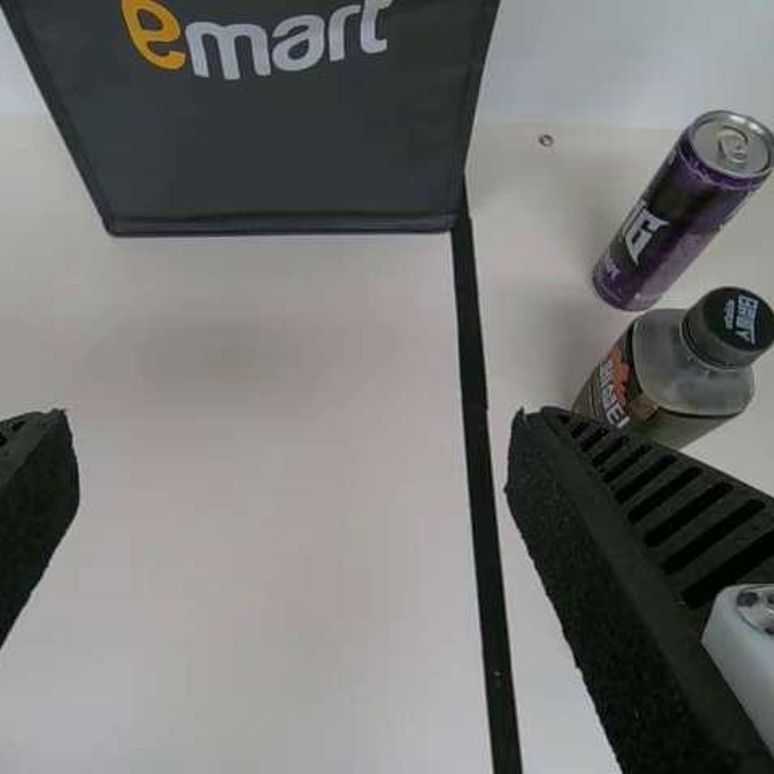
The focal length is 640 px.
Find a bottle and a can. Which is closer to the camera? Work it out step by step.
Bottle: at (676, 378), depth: about 33.9 cm
Can: at (726, 153), depth: about 38.0 cm
Depths: 33.9 < 38.0
Closer to the camera: bottle
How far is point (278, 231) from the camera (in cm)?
52.9
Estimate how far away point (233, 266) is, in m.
0.518
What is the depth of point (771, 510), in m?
0.077
